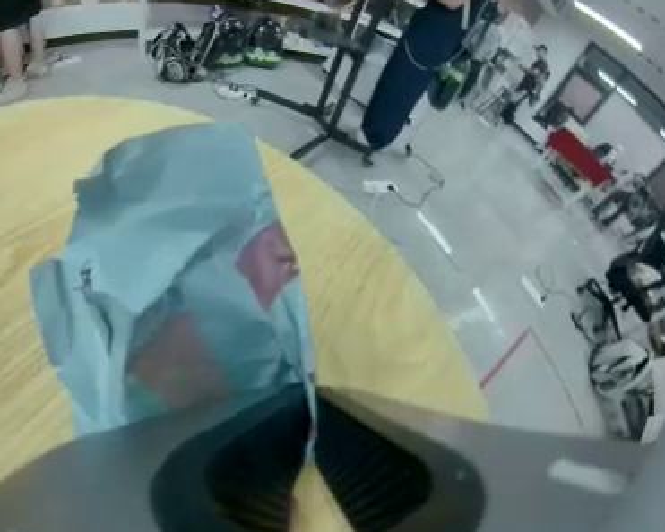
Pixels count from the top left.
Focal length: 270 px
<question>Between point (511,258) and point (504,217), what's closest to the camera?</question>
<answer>point (511,258)</answer>
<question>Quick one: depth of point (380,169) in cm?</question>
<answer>approx. 164 cm</answer>
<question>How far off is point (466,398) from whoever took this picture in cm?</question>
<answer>approx. 15 cm</answer>
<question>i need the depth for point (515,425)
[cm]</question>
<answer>approx. 102 cm</answer>
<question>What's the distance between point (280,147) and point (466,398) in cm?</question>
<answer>approx. 149 cm</answer>
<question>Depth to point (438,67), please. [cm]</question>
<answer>approx. 127 cm</answer>
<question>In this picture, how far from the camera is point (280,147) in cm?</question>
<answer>approx. 139 cm</answer>
